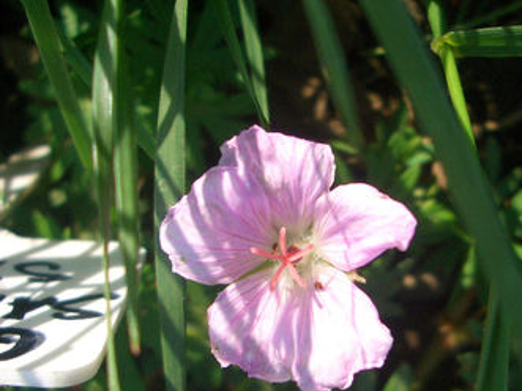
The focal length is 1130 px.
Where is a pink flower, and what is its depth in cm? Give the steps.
Position in the image: (286, 259)
Edge pixels: (235, 139), (339, 385)
Size in pixels = √((339 - 235)² + (385 - 139)²) = 267 px
Physical size ≈ 3.9 cm
Depth = focal length · physical size / size in pixels = 1130 · 3.9 / 267 = 16.5 cm
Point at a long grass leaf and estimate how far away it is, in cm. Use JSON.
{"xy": [164, 202], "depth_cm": 16.1}
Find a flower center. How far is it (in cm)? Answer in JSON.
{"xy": [284, 259], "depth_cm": 16.7}
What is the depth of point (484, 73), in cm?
23.1
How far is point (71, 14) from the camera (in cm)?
20.7
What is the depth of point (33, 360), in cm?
16.2
